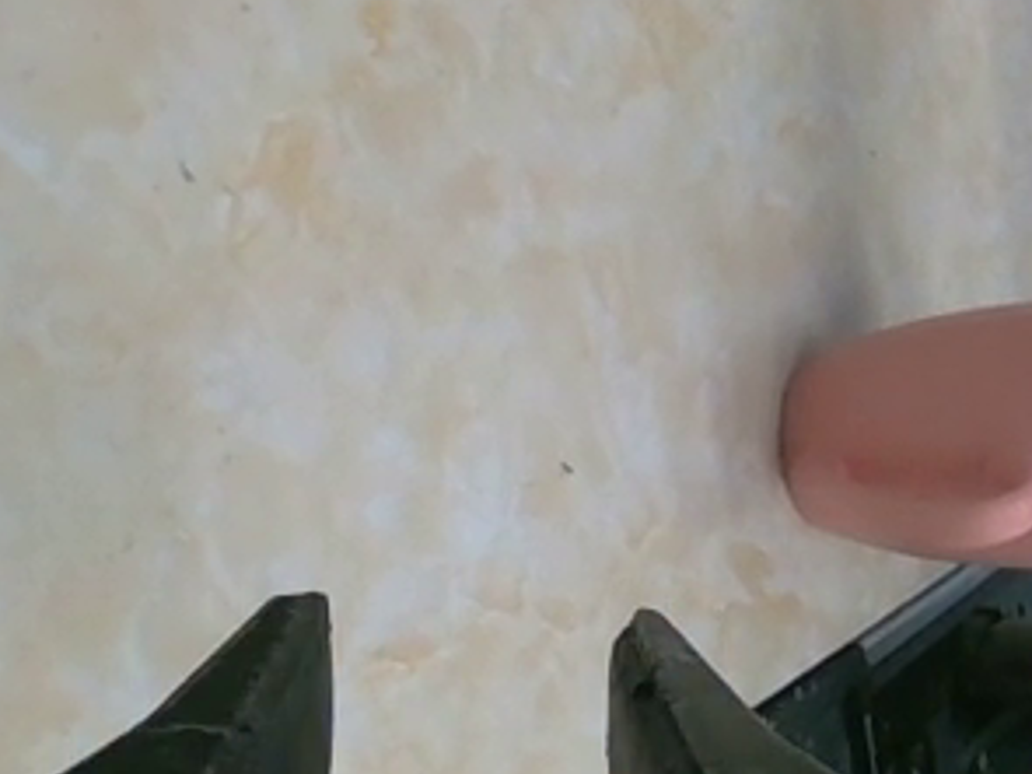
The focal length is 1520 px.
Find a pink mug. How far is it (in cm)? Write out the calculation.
Location: (981, 439)
Endpoints: (979, 309), (979, 562)
Apparent size = 562 - 309 = 253 px
Real size ≈ 7.5 cm
Depth = focal length * real size / apparent size = 1520 * 7.5 / 253 = 45.1 cm
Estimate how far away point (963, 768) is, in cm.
55.9
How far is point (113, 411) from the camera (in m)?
0.286
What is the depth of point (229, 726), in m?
0.108
